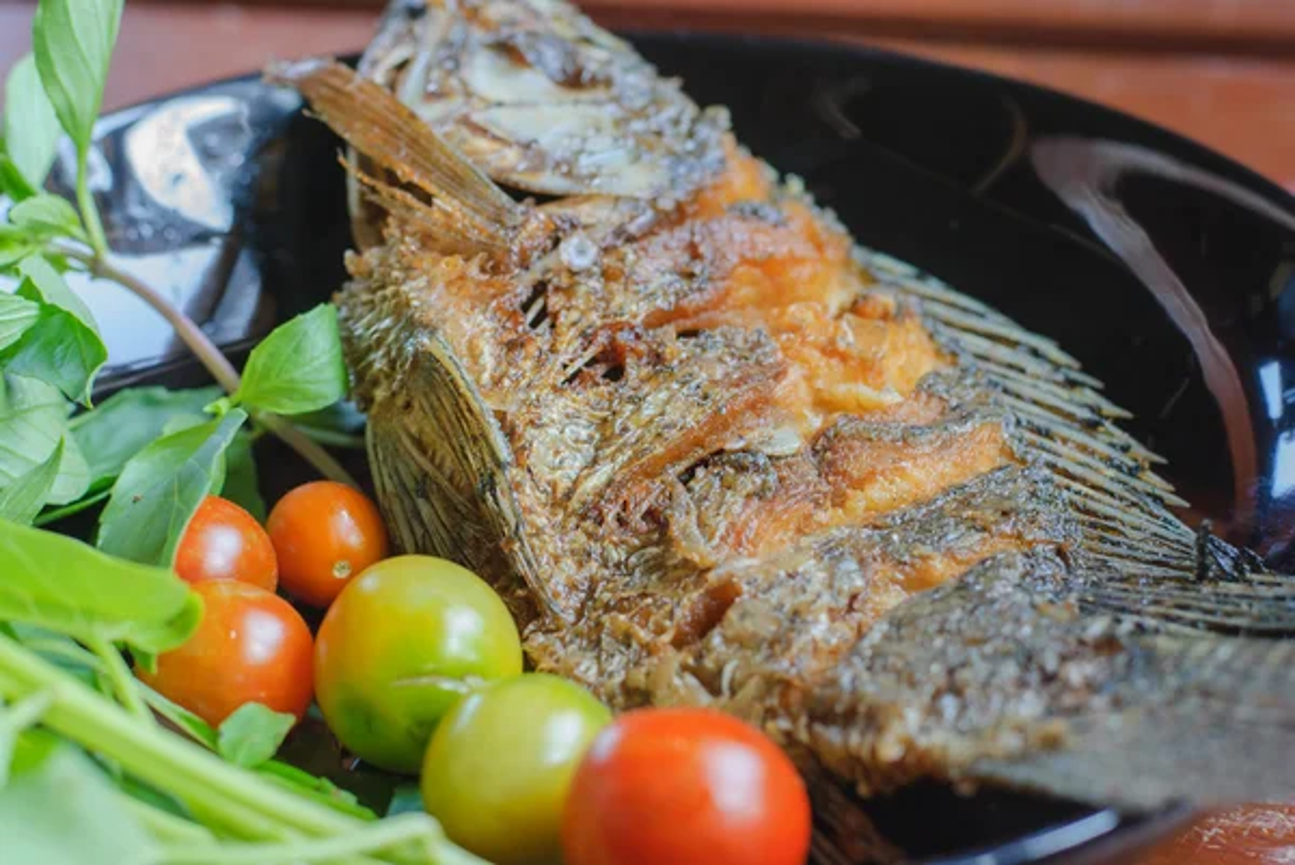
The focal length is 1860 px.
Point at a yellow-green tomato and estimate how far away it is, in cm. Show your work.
Position in the image: (409, 654)
Opposite edges: (337, 736), (478, 577)
Span in pixels = sqrt((478 - 337)^2 + (736 - 577)^2) = 213 px
Actual span: about 3.0 cm
Distance from the camera = focal length * actual span / span in pixels = 1860 * 3.0 / 213 = 26.2 cm
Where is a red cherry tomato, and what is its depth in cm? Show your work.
Position in the image: (238, 656)
Opposite edges: (145, 682), (309, 635)
Span in pixels = sqrt((309 - 145)^2 + (682 - 635)^2) = 171 px
Actual span: about 2.4 cm
Distance from the camera = focal length * actual span / span in pixels = 1860 * 2.4 / 171 = 26.1 cm
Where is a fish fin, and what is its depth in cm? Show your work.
Position in the image: (1056, 426)
Opposite edges: (862, 249), (1190, 572)
Span in pixels = sqrt((1190 - 862)^2 + (572 - 249)^2) = 460 px
Actual span: about 7.5 cm
Distance from the camera = focal length * actual span / span in pixels = 1860 * 7.5 / 460 = 30.3 cm
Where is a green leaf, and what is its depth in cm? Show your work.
Position in the image: (165, 490)
Opposite edges: (115, 555), (236, 410)
Span in pixels = sqrt((236 - 115)^2 + (555 - 410)^2) = 189 px
Actual span: about 2.9 cm
Distance from the camera = focal length * actual span / span in pixels = 1860 * 2.9 / 189 = 28.5 cm
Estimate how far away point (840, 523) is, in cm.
27.0
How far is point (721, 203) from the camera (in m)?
0.320
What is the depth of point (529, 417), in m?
0.280
